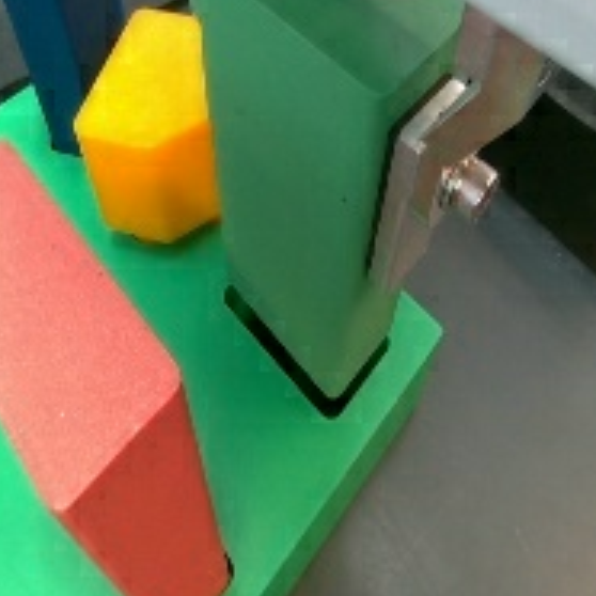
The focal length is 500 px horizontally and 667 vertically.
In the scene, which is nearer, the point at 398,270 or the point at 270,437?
the point at 398,270

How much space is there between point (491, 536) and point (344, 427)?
0.278 ft

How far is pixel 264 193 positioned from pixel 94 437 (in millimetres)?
85

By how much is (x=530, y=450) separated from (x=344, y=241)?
157 mm

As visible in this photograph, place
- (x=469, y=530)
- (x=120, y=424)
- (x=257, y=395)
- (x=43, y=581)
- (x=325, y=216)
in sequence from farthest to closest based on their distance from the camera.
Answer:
(x=469, y=530), (x=257, y=395), (x=43, y=581), (x=325, y=216), (x=120, y=424)

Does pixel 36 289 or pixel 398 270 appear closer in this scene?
pixel 36 289

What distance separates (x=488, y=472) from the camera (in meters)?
0.23

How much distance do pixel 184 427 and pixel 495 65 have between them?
7.7 cm

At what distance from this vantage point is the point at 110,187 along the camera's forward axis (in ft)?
0.63

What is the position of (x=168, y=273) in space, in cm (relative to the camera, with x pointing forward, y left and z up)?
(21.2, 5.6, 0.8)

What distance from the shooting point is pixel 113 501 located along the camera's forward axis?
0.264ft

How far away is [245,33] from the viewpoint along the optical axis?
4.69 inches

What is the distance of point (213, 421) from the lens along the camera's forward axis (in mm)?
185

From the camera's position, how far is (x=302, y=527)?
170 millimetres

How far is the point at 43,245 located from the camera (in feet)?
0.30

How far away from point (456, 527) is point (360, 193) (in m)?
0.15

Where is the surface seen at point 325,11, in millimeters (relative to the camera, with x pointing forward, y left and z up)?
(110, -6, 48)

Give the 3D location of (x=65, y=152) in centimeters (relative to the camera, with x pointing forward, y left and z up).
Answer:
(24.2, 11.5, 5.4)

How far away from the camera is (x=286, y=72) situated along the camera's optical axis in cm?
11.5

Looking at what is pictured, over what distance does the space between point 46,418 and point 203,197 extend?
0.445 feet

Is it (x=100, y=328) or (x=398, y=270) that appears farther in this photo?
(x=398, y=270)

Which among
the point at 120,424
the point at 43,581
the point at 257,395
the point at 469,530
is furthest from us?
the point at 469,530

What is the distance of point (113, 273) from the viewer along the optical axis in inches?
8.32
